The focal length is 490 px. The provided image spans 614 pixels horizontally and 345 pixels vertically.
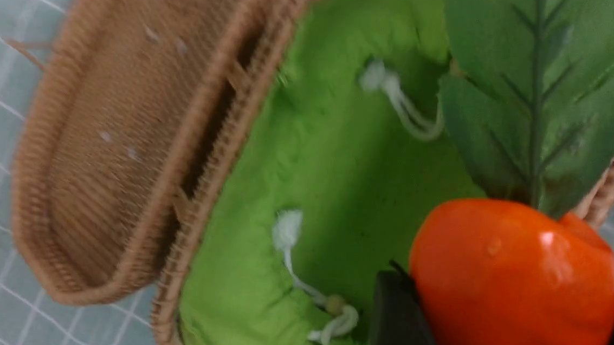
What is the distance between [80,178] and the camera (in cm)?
33.8

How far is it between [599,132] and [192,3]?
26.5 centimetres

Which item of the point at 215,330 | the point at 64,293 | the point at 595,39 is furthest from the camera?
the point at 64,293

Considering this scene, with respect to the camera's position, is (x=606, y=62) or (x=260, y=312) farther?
(x=260, y=312)

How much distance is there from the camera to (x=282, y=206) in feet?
1.04

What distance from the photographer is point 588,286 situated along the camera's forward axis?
88mm

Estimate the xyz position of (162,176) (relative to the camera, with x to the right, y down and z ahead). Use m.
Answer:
(-0.077, 0.002, 0.259)

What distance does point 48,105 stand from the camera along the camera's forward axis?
0.35 meters

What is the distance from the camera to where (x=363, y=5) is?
0.825 feet

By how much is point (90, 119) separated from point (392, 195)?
21.5 centimetres

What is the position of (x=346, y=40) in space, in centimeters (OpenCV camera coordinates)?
(2.2, -7.3, 27.4)

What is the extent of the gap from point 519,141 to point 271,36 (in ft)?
0.51

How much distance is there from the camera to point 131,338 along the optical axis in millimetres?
390

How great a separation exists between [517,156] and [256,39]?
175 mm

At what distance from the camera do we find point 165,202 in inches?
10.28

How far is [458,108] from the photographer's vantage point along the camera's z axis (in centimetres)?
10.4
